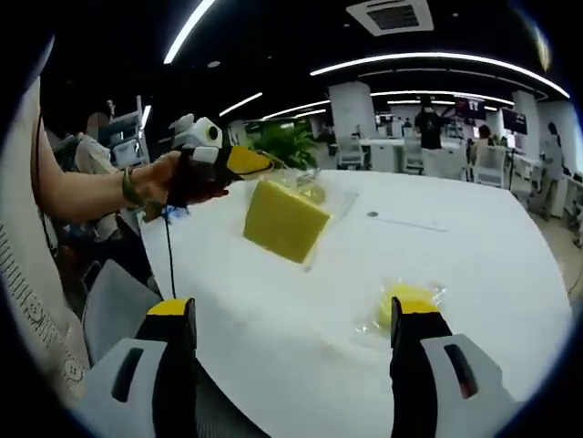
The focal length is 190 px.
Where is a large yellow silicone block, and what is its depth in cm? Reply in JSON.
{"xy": [284, 223], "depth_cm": 19.3}
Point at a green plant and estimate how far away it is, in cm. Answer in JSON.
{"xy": [290, 145], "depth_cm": 77.8}
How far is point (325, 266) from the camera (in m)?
0.407
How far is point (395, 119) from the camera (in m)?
4.430
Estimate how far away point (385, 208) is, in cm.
61.2
